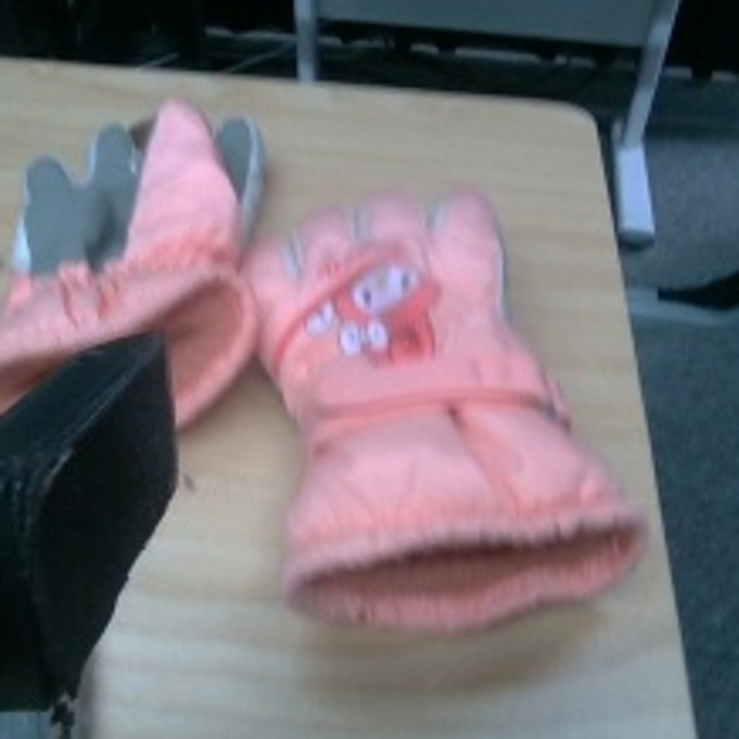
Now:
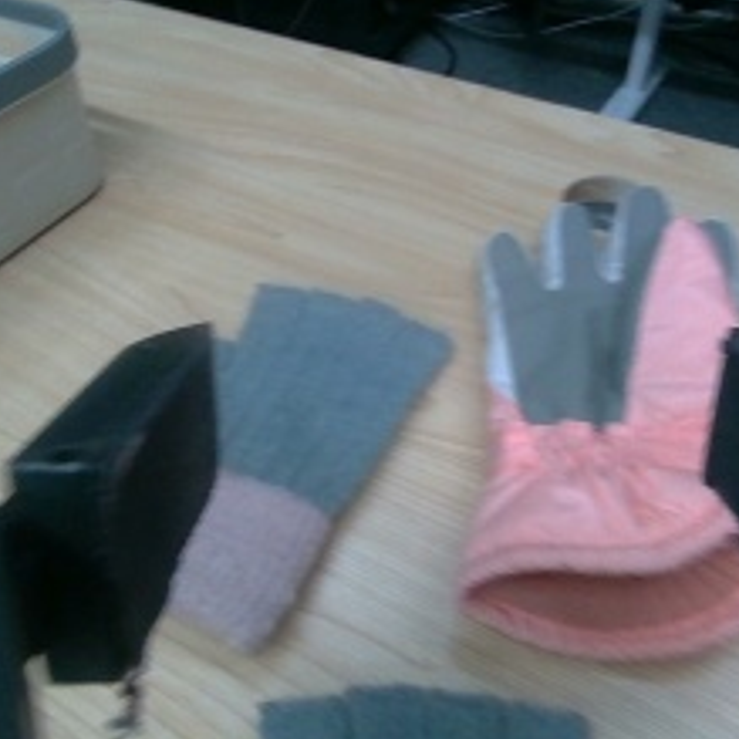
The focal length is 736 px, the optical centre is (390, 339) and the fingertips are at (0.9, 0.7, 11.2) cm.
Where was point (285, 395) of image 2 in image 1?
out of view
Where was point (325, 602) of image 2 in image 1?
out of view
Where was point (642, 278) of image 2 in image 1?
[145, 157]
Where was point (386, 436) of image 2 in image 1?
out of view
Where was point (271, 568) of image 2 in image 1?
out of view
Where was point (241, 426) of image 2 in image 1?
out of view
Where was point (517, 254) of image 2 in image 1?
[57, 170]
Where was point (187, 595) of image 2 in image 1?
out of view
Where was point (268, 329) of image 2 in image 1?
out of view
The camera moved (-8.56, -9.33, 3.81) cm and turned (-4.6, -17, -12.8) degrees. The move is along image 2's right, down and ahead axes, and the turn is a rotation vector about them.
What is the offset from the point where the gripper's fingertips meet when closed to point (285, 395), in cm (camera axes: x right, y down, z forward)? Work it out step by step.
In image 1: out of view, so can't triangulate
Depth by eye ≈ 29.2 cm
Right of the camera = (x - centre x) * depth / focal length = (285 - 390) * 29.2 / 736 = -4.2 cm
Down from the camera = (y - centre y) * depth / focal length = (395 - 339) * 29.2 / 736 = 2.2 cm
Offset = (right, down, depth) - fingertips = (-4.2, 2.2, 29.2) - (0.9, 0.7, 11.2) = (-5.1, 1.5, 18.0) cm
Between the fingers? no
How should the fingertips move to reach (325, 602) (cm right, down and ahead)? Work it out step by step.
In image 1: out of view, so can't triangulate
Depth by eye ≈ 24.5 cm
Right of the camera = (x - centre x) * depth / focal length = (325 - 390) * 24.5 / 736 = -2.2 cm
Down from the camera = (y - centre y) * depth / focal length = (602 - 339) * 24.5 / 736 = 8.8 cm
Offset = (right, down, depth) - fingertips = (-2.2, 8.8, 24.5) - (0.9, 0.7, 11.2) = (-3.1, 8.1, 13.3) cm
Between the fingers? no
